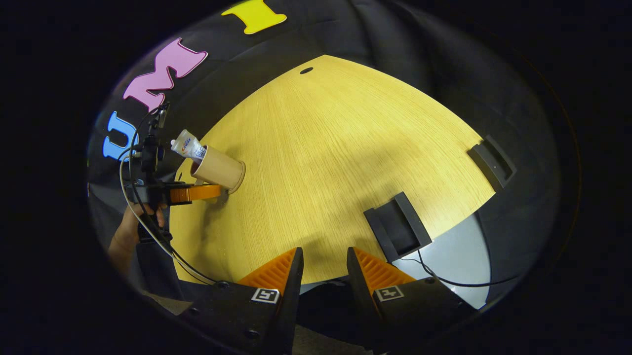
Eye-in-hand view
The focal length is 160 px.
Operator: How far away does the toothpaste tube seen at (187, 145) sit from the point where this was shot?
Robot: 21.7 centimetres
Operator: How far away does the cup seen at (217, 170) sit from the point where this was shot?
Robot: 27.3 centimetres
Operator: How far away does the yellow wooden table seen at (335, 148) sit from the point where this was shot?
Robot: 24.3 centimetres
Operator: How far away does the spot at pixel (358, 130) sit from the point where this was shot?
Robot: 23.7 centimetres
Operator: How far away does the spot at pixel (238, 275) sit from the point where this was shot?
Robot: 23.1 centimetres
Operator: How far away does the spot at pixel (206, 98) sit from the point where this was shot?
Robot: 46.1 centimetres
